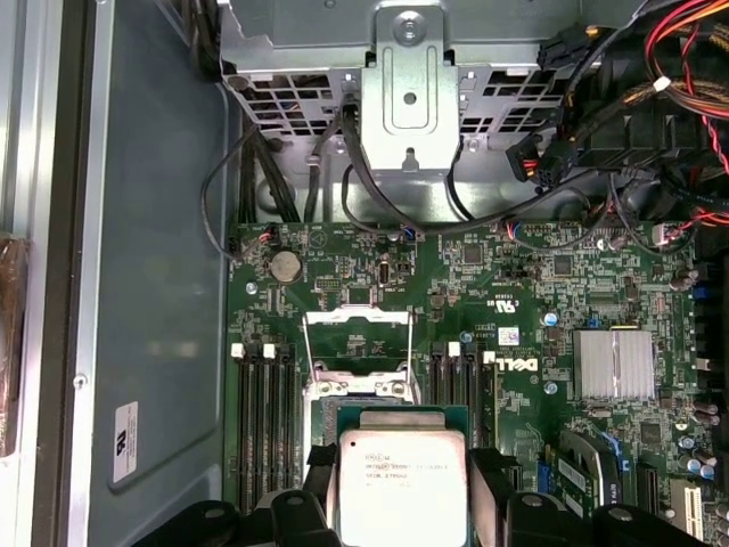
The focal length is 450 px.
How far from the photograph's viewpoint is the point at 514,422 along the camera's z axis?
0.286 meters

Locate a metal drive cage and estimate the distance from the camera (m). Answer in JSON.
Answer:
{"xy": [404, 80], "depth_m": 0.222}

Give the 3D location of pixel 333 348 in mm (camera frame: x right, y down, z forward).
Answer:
(-21, 45, 295)

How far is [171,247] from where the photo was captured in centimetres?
22.4

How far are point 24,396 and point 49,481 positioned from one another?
233mm

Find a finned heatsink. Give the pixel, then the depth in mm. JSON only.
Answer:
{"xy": [615, 362], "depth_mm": 276}

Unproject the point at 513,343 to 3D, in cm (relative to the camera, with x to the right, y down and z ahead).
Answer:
(9.5, 4.1, 28.9)

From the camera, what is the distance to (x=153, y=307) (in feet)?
0.674

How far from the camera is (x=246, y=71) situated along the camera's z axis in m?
0.229

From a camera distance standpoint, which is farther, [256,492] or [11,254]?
[11,254]

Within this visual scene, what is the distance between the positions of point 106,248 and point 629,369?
11.37 inches

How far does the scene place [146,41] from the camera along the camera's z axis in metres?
0.190

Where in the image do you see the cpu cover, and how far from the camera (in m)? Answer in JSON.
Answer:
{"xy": [385, 317], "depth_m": 0.295}

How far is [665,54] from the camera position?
215 mm

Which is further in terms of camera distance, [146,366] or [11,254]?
[11,254]

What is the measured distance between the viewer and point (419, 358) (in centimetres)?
29.1

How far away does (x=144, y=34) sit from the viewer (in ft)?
0.615

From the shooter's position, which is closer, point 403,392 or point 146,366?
point 146,366

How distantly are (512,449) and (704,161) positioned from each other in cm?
19.6

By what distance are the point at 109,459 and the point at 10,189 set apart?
26.6 centimetres
